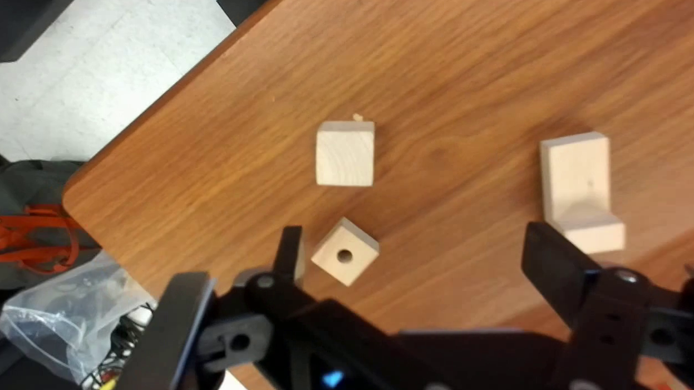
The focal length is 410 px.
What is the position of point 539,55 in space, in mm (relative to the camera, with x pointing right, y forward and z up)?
(97, 206, 70)

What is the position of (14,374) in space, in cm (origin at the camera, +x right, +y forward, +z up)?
(-69.9, 85.9, -37.8)

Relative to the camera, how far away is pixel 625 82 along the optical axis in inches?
8.15

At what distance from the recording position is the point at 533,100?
0.700 ft

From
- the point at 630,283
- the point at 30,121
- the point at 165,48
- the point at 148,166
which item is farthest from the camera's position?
the point at 30,121

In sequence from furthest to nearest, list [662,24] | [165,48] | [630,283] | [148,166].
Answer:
1. [165,48]
2. [148,166]
3. [662,24]
4. [630,283]

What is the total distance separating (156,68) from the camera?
95.6cm

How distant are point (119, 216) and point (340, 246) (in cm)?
13.8

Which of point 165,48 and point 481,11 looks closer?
point 481,11

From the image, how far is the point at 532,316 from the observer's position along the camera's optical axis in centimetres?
25.9

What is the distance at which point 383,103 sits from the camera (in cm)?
21.9

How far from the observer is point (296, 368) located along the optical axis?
0.318ft

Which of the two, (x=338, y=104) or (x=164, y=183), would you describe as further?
(x=164, y=183)

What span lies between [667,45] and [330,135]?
6.71 inches

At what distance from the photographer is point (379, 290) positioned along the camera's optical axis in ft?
0.858

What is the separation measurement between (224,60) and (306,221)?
0.101 m

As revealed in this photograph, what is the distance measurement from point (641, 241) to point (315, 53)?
0.700ft

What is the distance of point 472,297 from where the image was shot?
10.16 inches

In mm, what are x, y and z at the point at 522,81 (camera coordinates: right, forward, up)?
(91, 210, 59)

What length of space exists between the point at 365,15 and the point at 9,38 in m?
0.228

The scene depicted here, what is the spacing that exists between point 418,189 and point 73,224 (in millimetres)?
875

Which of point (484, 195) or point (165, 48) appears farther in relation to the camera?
point (165, 48)

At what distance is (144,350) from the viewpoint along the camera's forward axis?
3.42 inches
